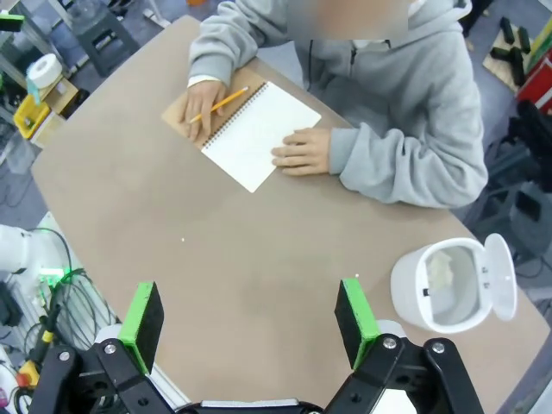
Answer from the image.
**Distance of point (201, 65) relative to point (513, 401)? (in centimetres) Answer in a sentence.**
From point (513, 401) to point (201, 65) it is 202.1 cm.

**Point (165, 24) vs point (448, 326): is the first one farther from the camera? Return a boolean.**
true

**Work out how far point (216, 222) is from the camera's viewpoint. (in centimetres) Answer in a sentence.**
Point (216, 222) lies at roughly 57.3 cm from the camera.

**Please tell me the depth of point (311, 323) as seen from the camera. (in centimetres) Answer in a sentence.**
Along the camera's viewing axis, point (311, 323) is 51.8 cm out.

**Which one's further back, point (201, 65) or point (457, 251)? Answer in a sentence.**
Out of point (201, 65) and point (457, 251), the one further from the camera is point (201, 65).

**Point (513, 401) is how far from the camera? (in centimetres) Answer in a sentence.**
Point (513, 401) has a depth from the camera of 111.0 cm.

